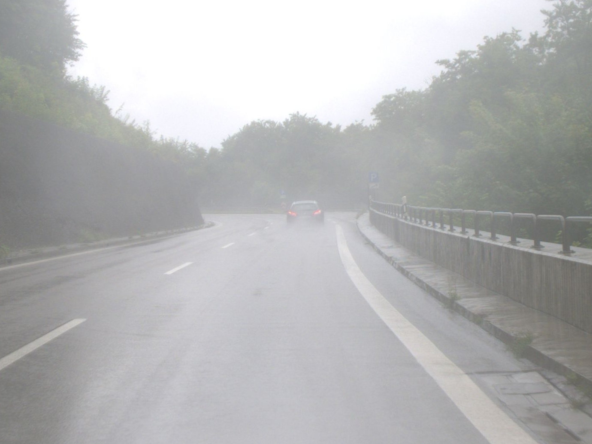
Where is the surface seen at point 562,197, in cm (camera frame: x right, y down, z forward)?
(865, -79, 4797)

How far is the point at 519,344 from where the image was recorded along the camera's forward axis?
14.4 metres

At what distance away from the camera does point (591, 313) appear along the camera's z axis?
14.9 m

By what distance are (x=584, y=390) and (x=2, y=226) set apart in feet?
101

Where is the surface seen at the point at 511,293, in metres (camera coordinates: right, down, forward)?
(3.00, 0.98, 20.57)

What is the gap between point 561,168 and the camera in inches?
1947

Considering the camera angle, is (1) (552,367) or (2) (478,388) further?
(1) (552,367)

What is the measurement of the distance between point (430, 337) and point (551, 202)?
33159 mm

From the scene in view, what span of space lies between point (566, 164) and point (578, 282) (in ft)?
114

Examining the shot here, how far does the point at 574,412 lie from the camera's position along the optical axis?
34.6 ft

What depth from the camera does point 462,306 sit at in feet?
64.8

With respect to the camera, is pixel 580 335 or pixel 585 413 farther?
pixel 580 335

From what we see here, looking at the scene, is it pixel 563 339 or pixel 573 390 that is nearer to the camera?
pixel 573 390

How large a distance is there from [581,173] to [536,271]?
30799mm

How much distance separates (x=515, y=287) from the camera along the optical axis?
19.8 m

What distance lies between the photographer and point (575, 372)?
11795 millimetres

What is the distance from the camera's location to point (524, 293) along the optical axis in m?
19.4

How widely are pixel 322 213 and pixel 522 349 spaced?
180 ft

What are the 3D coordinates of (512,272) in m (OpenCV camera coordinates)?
(2.98, 0.69, 20.36)

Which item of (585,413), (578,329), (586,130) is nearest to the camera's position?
(585,413)

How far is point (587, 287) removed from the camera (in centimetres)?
1472

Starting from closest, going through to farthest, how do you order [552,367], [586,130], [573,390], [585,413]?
[585,413]
[573,390]
[552,367]
[586,130]

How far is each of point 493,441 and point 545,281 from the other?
8241 mm
